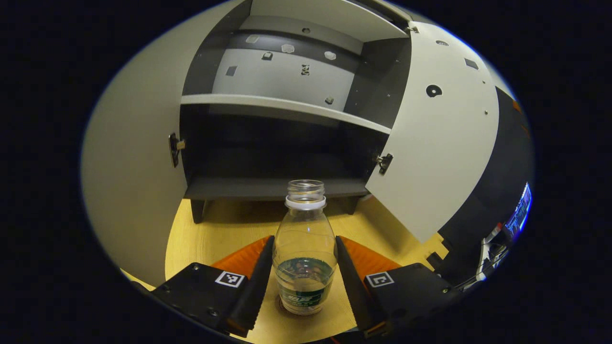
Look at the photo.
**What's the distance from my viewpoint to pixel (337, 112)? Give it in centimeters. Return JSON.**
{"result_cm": 24.5}

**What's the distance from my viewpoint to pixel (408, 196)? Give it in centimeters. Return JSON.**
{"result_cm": 26.3}

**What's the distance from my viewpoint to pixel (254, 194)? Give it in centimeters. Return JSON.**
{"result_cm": 27.1}

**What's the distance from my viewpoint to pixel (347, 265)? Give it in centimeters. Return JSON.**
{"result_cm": 9.4}

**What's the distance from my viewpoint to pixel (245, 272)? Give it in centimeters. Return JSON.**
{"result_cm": 7.9}

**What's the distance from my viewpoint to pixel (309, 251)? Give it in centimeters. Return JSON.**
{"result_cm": 11.0}

